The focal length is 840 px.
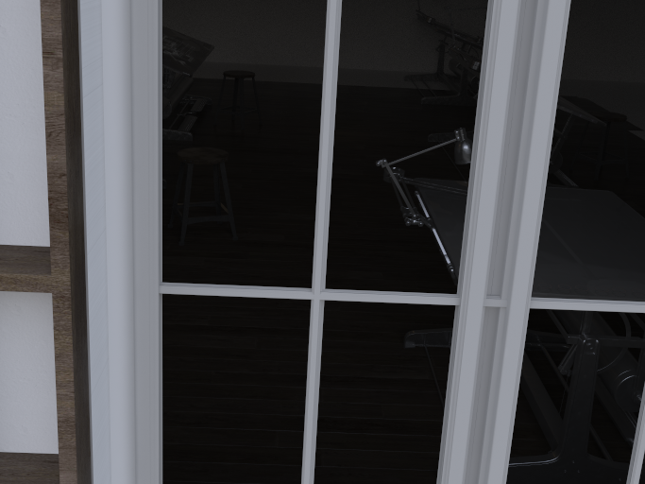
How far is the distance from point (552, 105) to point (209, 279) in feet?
11.0

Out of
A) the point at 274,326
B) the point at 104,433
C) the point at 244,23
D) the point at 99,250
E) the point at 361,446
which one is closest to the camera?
the point at 99,250

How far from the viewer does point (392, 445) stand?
319 cm

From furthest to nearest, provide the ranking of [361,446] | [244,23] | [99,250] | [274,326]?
[244,23] → [274,326] → [361,446] → [99,250]

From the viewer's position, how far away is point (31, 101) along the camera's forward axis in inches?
54.8

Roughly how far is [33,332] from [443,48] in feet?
34.4

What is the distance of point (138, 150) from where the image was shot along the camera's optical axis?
141cm

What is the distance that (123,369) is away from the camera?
153 centimetres

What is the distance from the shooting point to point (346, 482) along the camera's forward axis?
2962 mm

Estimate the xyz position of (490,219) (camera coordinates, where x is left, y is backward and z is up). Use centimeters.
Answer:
(-29, -147, 4)

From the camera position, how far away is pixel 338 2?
136 cm

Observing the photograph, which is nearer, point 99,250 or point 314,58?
point 99,250

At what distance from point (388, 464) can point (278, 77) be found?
345 inches

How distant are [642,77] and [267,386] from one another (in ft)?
35.2

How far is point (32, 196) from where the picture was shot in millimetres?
1450

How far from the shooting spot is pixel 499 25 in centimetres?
135

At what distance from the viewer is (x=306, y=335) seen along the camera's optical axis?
4.01 m

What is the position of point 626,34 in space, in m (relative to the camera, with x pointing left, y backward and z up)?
(-4.51, -12.27, 3.08)

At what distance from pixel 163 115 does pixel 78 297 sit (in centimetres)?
632

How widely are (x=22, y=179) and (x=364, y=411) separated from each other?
222 cm

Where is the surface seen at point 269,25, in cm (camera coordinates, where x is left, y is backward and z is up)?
(78, -1209, 318)

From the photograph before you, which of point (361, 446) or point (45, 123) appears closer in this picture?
point (45, 123)

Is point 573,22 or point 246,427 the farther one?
point 573,22
